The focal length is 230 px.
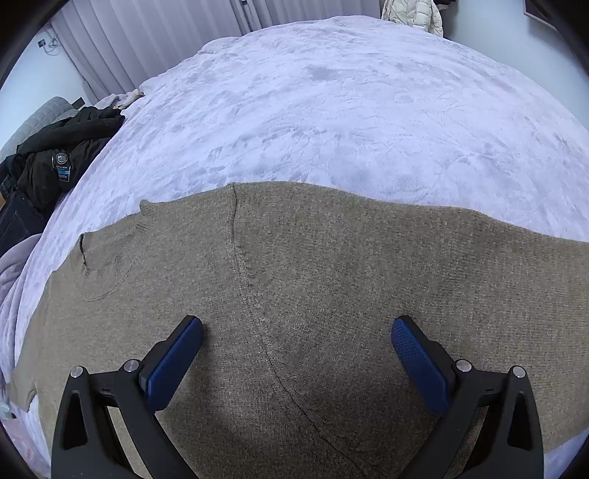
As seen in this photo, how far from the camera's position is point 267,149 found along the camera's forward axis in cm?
17.8

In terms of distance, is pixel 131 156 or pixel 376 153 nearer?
pixel 376 153

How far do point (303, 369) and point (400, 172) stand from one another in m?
0.132

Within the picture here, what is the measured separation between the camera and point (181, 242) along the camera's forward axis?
14.6cm

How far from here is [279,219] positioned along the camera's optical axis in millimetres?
131

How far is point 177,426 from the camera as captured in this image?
3.38 inches

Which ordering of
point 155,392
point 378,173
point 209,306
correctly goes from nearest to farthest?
point 155,392
point 209,306
point 378,173

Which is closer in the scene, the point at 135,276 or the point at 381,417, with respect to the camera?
the point at 381,417

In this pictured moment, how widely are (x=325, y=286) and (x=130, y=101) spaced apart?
1.186m

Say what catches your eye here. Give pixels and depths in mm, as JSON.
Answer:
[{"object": "brown sweater", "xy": [331, 295], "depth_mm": 105}]

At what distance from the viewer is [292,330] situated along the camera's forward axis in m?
0.101

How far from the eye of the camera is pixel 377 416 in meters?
0.073

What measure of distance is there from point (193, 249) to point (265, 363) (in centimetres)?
8.7

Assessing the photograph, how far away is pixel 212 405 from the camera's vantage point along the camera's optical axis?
90 millimetres

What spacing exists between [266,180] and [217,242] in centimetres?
5.9

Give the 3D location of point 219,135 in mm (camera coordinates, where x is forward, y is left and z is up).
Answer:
(214, 83, 126)

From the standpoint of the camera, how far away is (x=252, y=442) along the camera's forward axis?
0.254 feet

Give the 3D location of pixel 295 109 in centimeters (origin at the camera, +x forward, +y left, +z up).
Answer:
(19.7, 0.1, 14.3)
